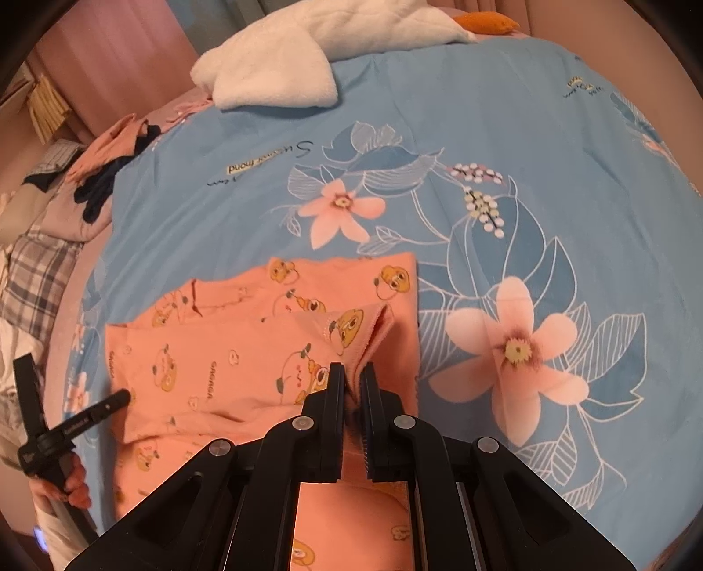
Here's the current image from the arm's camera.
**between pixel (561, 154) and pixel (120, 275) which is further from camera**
pixel (120, 275)

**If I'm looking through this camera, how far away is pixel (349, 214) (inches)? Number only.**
9.6

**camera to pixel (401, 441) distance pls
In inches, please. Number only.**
2.8

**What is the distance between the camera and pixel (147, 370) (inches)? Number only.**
9.0

